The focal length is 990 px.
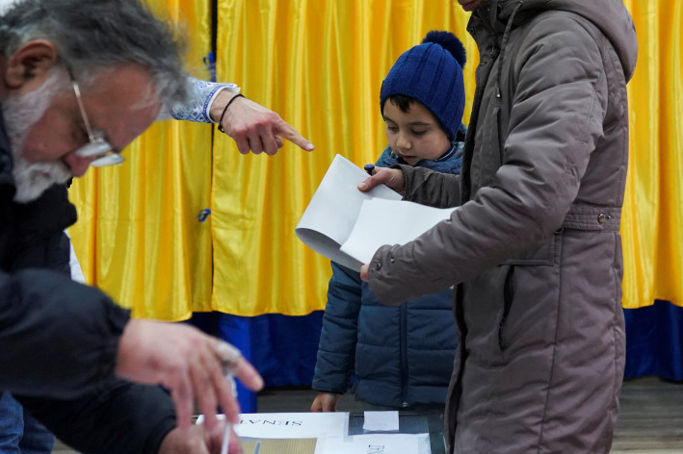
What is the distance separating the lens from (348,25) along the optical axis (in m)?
3.35

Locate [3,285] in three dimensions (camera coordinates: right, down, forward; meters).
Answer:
(-0.25, 0.04, 0.74)

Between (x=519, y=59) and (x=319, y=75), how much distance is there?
194cm

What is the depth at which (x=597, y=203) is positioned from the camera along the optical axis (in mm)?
1513

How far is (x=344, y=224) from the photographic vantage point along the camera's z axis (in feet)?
5.51

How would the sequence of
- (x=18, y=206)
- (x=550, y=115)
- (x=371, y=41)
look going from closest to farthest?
(x=18, y=206), (x=550, y=115), (x=371, y=41)

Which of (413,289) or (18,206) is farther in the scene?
(413,289)

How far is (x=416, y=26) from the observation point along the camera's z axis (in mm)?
3361

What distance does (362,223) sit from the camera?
1.62 meters

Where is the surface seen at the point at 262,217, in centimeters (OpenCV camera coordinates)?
(-27, -3, 339)

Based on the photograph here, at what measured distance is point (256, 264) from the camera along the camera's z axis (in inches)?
134

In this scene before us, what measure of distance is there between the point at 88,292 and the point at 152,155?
2.63m

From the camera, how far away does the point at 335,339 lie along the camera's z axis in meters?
2.04

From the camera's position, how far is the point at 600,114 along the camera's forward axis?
1.46 metres

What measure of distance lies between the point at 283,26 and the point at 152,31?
2.49m

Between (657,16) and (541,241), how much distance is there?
221cm

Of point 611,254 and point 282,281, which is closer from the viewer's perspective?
point 611,254

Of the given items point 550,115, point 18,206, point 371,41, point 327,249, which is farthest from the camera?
point 371,41

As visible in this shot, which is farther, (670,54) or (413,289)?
(670,54)

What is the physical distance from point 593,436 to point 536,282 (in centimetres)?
26

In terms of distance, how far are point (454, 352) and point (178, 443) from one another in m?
1.07

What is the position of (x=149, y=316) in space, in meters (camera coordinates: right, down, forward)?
(-0.65, 0.31, 3.36)

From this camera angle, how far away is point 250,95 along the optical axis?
3376 millimetres
